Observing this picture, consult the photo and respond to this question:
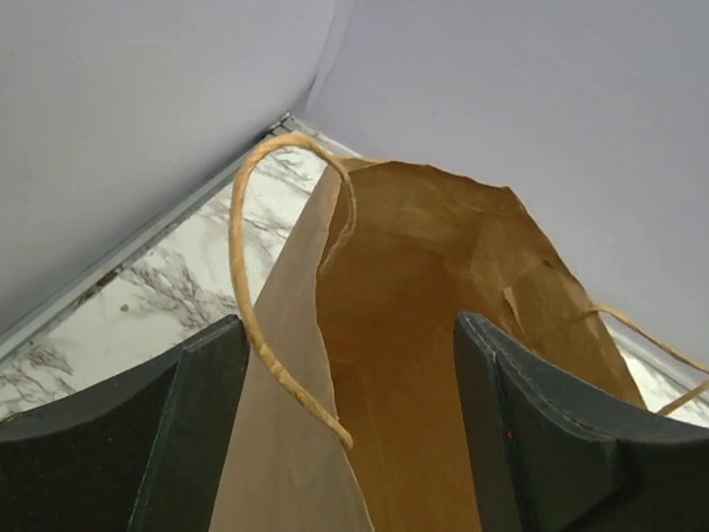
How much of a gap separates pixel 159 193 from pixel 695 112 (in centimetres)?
62.8

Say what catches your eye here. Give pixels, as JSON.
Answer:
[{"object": "loop handle", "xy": [239, 253]}]

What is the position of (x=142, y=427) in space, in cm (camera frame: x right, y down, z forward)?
(-3.4, 2.6, 8.3)

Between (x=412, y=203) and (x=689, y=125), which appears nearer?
(x=412, y=203)

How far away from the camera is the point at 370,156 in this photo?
2.667 feet

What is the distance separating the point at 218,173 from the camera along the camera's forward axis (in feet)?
2.212

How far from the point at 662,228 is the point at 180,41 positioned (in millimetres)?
640

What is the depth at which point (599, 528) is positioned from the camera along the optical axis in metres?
0.060

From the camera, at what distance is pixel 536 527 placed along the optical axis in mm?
79

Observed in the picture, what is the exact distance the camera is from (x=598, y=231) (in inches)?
28.69

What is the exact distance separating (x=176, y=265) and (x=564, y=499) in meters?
0.535

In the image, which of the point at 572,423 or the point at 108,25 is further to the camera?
the point at 108,25

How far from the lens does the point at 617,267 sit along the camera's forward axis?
0.750 metres

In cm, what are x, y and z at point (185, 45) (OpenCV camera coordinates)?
(-14.6, -19.0, 44.4)

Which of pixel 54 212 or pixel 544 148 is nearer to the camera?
pixel 54 212

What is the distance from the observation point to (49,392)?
43.2 cm

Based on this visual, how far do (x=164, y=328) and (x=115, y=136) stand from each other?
184 mm

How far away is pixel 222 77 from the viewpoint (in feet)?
1.771
